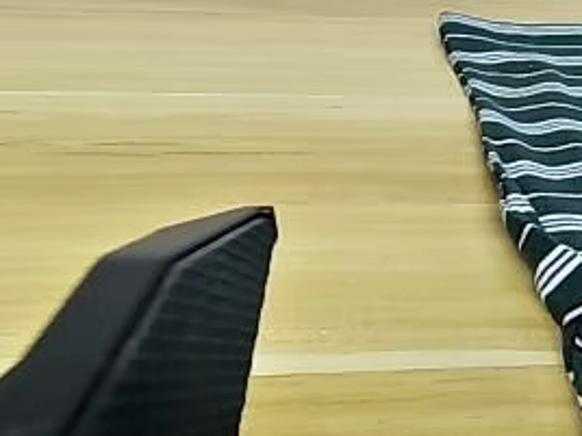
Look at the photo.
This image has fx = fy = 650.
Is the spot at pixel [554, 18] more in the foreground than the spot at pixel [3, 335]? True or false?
False

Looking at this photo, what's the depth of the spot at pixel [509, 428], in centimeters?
17.9

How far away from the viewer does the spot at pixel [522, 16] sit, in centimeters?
36.1

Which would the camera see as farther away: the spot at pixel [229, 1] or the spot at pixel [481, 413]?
spot at pixel [229, 1]

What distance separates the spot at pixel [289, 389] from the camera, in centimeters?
19.3

